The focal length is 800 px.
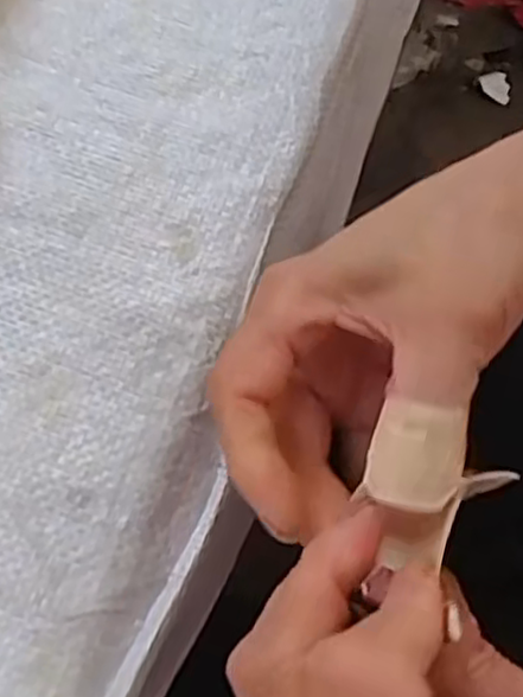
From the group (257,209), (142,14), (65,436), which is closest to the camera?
(65,436)

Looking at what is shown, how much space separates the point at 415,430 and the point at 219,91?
7.16 inches

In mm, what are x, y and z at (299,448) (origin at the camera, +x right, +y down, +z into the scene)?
(11, 27, 230)

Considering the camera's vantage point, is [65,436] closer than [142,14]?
Yes

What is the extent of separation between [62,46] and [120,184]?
2.90 inches

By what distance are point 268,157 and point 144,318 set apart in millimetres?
80

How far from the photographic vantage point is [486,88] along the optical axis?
3.773ft

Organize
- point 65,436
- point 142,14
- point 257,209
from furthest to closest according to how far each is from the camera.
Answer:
point 142,14 > point 257,209 > point 65,436

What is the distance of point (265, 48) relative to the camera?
320mm

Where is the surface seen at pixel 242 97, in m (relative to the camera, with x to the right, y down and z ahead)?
(-0.008, -0.101, 0.312)

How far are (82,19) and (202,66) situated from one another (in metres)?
0.057

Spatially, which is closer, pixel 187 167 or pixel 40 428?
pixel 40 428

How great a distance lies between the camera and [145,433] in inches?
10.44

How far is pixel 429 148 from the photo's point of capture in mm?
1090

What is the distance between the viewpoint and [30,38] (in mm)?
324

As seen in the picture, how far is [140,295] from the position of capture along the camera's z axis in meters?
0.281

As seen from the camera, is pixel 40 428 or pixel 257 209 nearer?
pixel 40 428

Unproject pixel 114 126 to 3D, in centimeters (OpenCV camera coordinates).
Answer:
(-5.7, -8.8, 30.8)

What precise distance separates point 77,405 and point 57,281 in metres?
0.046

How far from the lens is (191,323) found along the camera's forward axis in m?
0.279

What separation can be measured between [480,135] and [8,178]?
3.133 feet

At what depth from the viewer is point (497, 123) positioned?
1.147 m

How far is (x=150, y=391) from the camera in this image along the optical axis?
27.0cm
